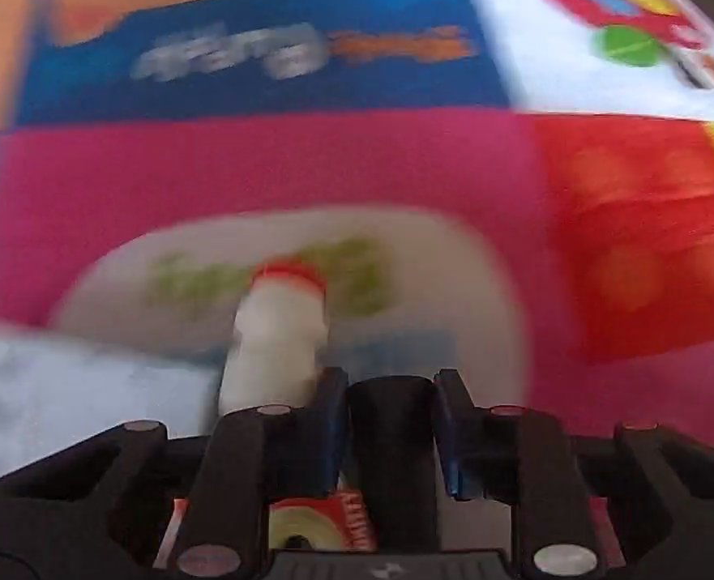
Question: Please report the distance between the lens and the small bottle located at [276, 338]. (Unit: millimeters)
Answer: 130 mm

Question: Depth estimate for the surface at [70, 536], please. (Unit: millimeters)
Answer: 59 mm

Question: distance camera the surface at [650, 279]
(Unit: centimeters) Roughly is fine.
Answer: 19 cm

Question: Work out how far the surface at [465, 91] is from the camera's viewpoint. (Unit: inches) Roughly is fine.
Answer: 8 in

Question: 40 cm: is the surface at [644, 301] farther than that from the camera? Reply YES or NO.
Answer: NO

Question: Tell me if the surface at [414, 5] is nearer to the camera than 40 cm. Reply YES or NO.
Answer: YES

